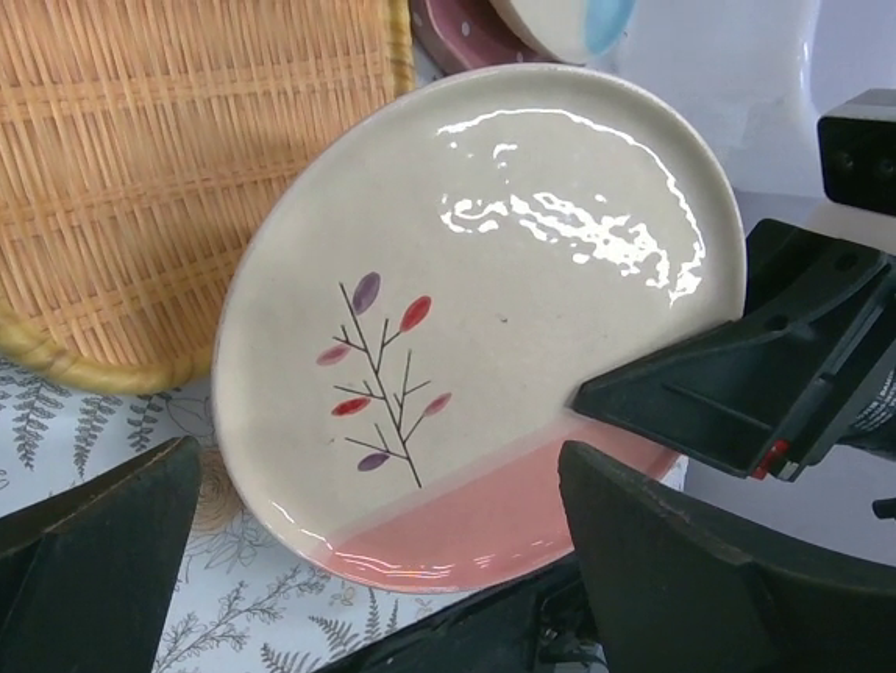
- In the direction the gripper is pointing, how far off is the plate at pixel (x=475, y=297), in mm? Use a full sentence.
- The axial distance from the jaws to the plate at pixel (x=475, y=297) is 75 millimeters.
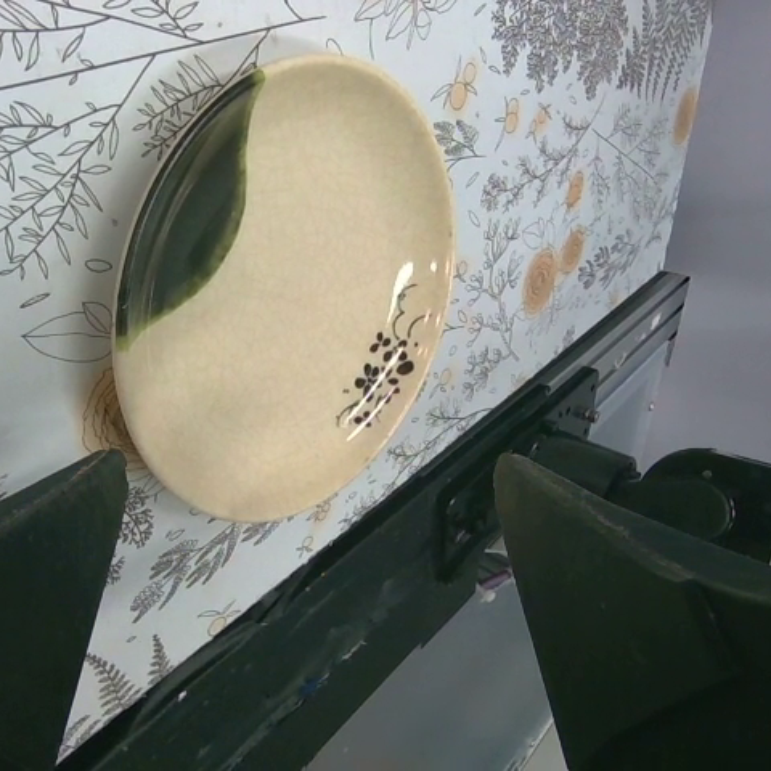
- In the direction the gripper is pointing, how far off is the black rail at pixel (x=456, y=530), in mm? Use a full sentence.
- The axial distance from the jaws to the black rail at pixel (x=456, y=530) is 95 millimeters.
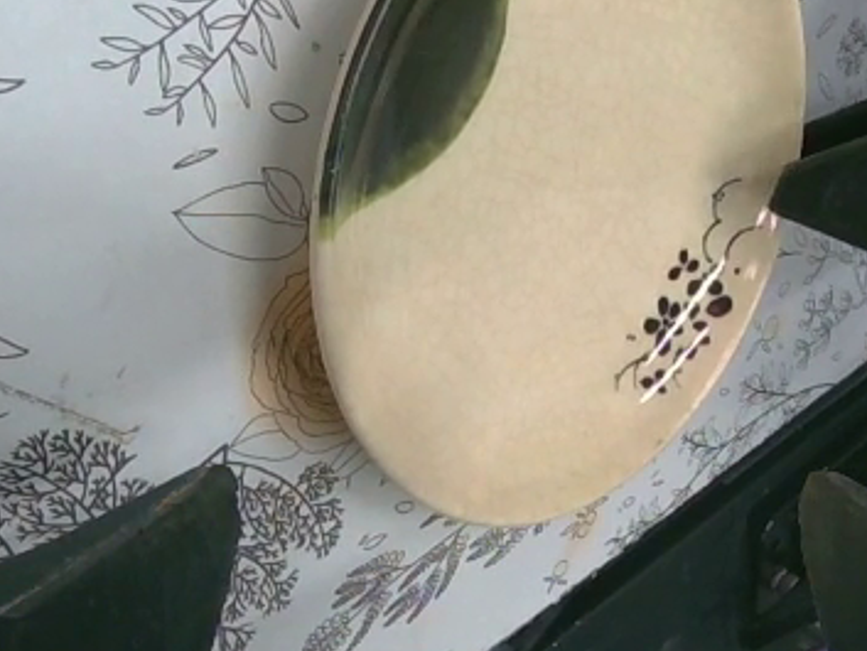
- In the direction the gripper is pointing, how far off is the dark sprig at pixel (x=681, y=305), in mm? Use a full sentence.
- The axial distance from the jaws to the dark sprig at pixel (x=681, y=305) is 99 millimeters.
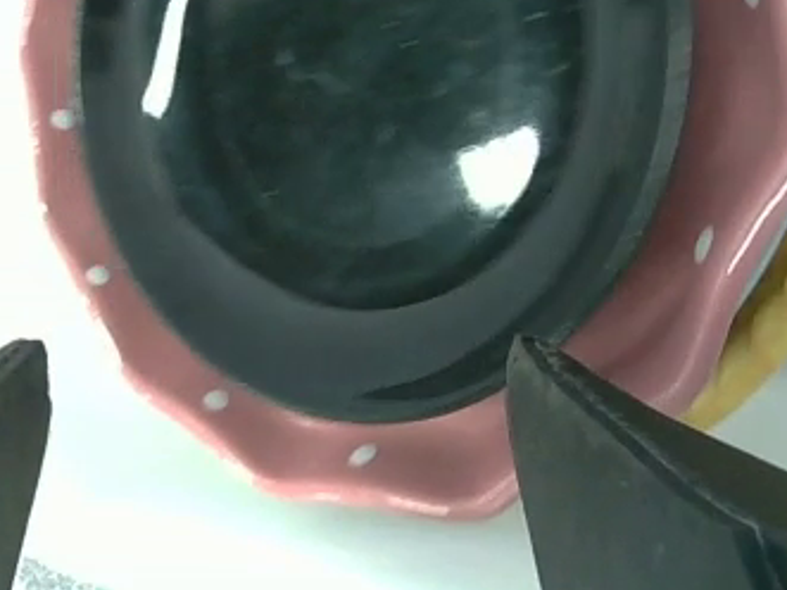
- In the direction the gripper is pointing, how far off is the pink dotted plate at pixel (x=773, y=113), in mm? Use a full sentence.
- The axial distance from the jaws to the pink dotted plate at pixel (x=773, y=113) is 36 millimeters.
